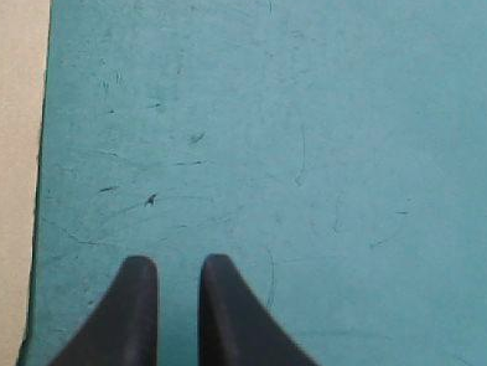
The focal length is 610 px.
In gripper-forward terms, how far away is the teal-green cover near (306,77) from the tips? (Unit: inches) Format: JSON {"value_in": 6}
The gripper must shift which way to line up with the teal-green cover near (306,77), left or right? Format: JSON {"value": "right"}
